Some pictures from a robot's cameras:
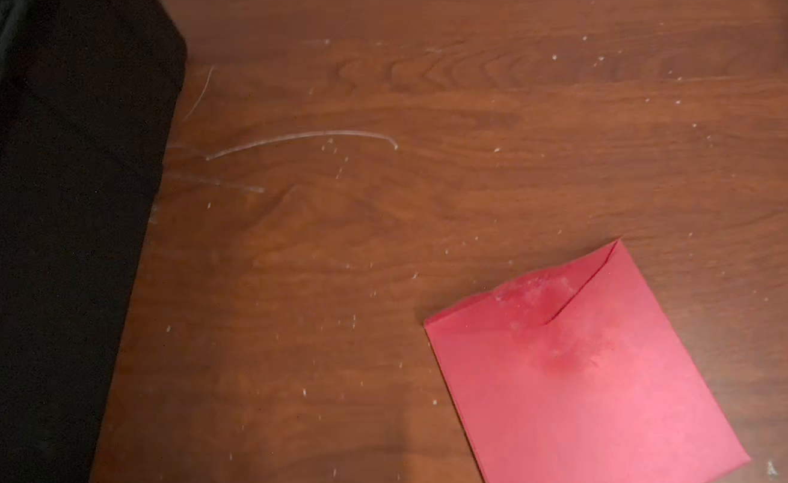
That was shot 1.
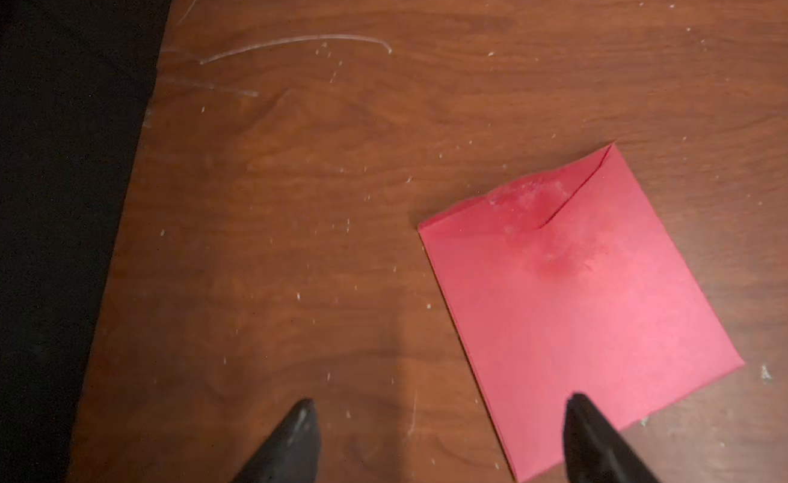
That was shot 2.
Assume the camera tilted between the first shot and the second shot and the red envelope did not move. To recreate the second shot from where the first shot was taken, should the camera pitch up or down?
Down

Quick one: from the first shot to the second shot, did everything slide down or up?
Up

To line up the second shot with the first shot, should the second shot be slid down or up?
Down

